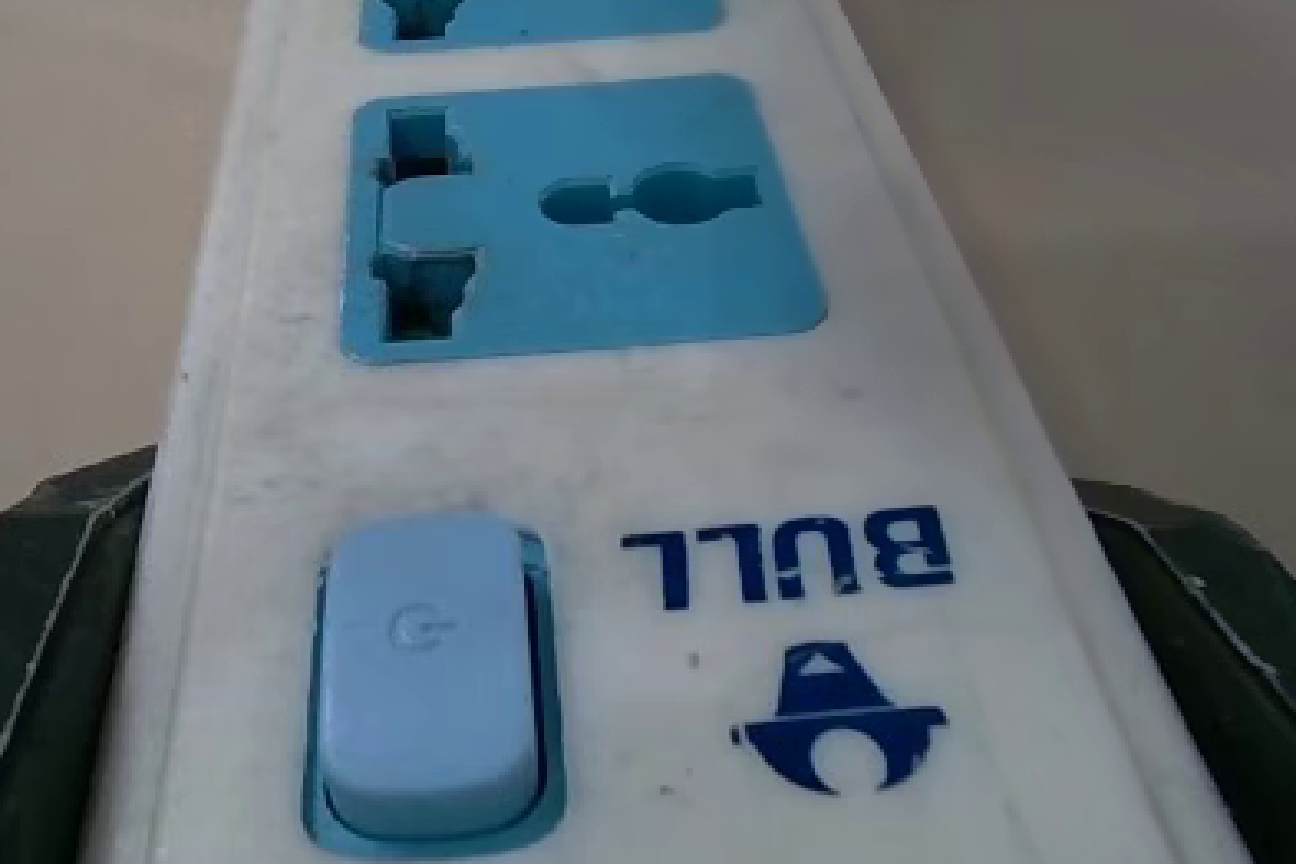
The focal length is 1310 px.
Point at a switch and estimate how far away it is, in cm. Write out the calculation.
Pixel: (427, 743)
Endpoints: (427, 516), (427, 839)
Span in pixels = 839 − 516 = 323 px
Physical span ≈ 1.7 cm
Depth = focal length × physical span ÷ span in pixels = 1310 × 1.7 ÷ 323 = 6.9 cm
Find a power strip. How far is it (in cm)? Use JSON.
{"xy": [641, 651], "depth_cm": 6.8}
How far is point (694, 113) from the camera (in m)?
0.10
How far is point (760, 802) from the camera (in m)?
0.06
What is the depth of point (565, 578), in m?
0.07
